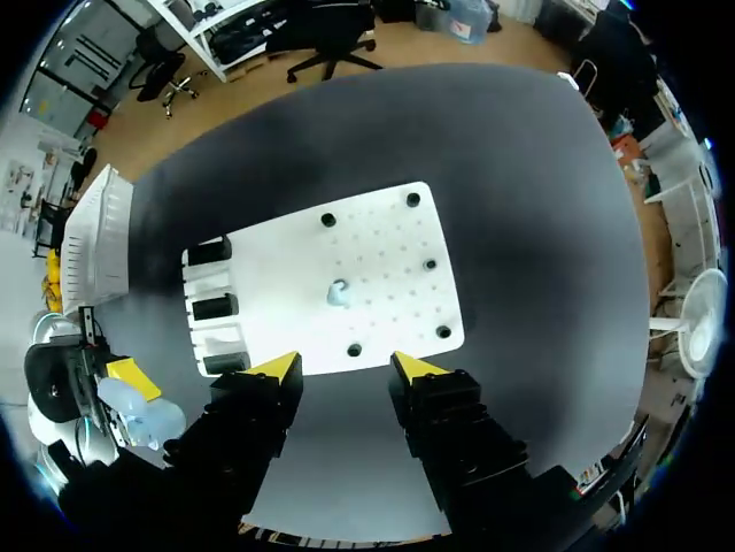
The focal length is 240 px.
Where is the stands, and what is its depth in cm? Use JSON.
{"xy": [215, 308], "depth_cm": 21.3}
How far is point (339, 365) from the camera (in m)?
0.214
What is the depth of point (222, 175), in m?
0.264
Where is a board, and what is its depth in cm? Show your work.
Location: (379, 265)
Edges: (300, 210), (336, 372)
Apparent span = √((336 - 300)² + (372 - 210)²) = 166 px
Actual span ≈ 16.0 cm
Depth = focal length × actual span / apparent span = 240 × 16.0 / 166 = 23.1 cm
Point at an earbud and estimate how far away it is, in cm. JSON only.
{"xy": [338, 291], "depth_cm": 21.2}
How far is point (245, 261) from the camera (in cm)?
23.7
